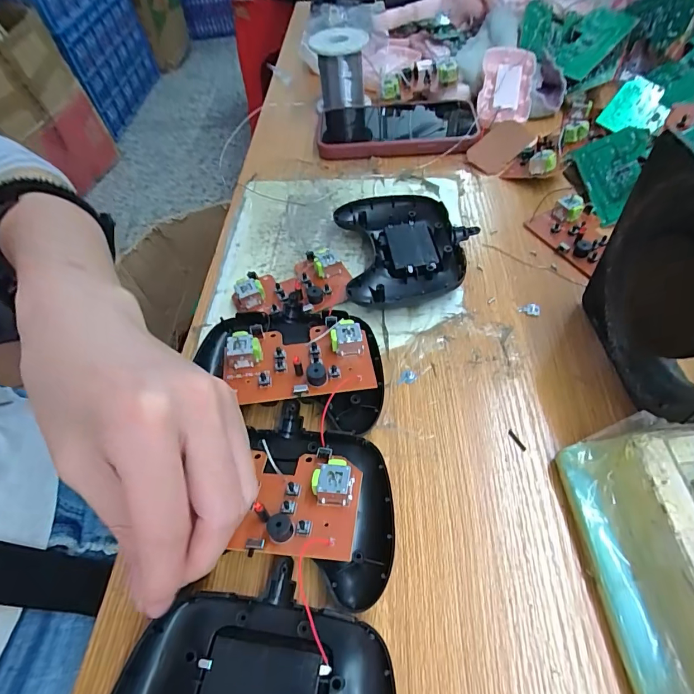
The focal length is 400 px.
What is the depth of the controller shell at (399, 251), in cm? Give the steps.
Opposite edges: (340, 228), (479, 228)
Actual size: about 11.2 cm
Size in pixels = 479 - 340 = 139 px
Distance = focal length * actual size / size in pixels = 400 * 11.2 / 139 = 32.2 cm
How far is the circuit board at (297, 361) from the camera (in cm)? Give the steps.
Opposite edges: (222, 370), (370, 354)
Actual size: about 9.3 cm
Size in pixels = sqrt((370 - 222)^2 + (370 - 354)^2) = 149 px
Distance = focal length * actual size / size in pixels = 400 * 9.3 / 149 = 25.0 cm
